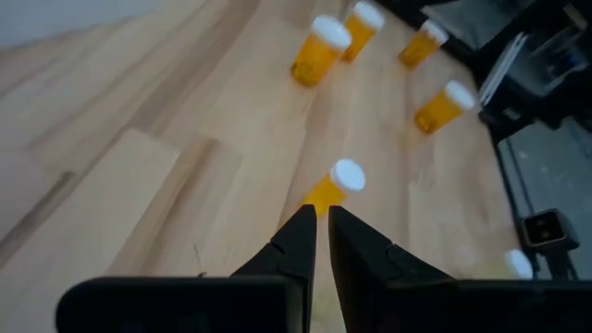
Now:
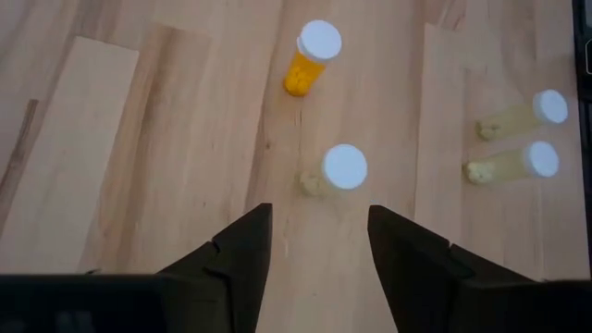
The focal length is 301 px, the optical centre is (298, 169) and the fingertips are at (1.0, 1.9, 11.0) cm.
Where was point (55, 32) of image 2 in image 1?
[112, 122]
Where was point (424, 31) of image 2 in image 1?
[409, 188]
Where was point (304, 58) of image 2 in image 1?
[333, 186]
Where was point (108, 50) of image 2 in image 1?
[154, 145]
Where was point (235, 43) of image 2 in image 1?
[263, 164]
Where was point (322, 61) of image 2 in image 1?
[348, 191]
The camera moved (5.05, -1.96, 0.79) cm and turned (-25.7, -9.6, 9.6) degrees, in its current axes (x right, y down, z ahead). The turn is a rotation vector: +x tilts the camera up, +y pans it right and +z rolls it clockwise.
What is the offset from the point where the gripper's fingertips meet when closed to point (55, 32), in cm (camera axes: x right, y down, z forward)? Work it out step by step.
Match in image 1: (112, 122)
Lens distortion: small
With the camera's turn undone = (112, 122) rotated by (25.7, 9.6, -9.6) degrees = (136, 8)
Parallax in x = 136 - 55 = 81 px
Pixels from centre = 136 - 298 = -162 px
Depth = (focal length * move right - pixels from centre * move ahead) / parallax = (301 * 5.05 - (-162) * 0.79) / 81 = (1520.05 - (-127.98)) / 81 = 1648.03 / 81 = 20.3 cm
Right of the camera ~ -16.7 cm
Down from the camera ~ -9.4 cm
Offset = (right, down, depth) - fingertips = (-16.7, -9.4, 20.3) - (1.0, 1.9, 11.0) = (-17.7, -11.3, 9.3) cm
Would closing now pinch that exact spot? no
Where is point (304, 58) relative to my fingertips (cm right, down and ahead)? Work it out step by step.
Match in image 1: (333, 186)
Lens distortion: small
With the camera's turn undone = (333, 186) rotated by (25.7, 9.6, -9.6) degrees = (382, 31)
Parallax in x = 382 - 304 = 78 px
Pixels from centre = 382 - 298 = 84 px
Depth = (focal length * move right - pixels from centre * move ahead) / parallax = (301 * 5.05 - 84 * 0.79) / 78 = (1520.05 - 66.36) / 78 = 1453.69 / 78 = 18.6 cm
Right of the camera = (x - centre x) * depth / focal length = (304 - 298) * 18.6 / 301 = 0.4 cm
Down from the camera = (y - centre y) * depth / focal length = (58 - 169) * 18.6 / 301 = -6.9 cm
Offset = (right, down, depth) - fingertips = (0.4, -6.9, 18.6) - (1.0, 1.9, 11.0) = (-0.6, -8.8, 7.6) cm
Would closing now pinch that exact spot? no
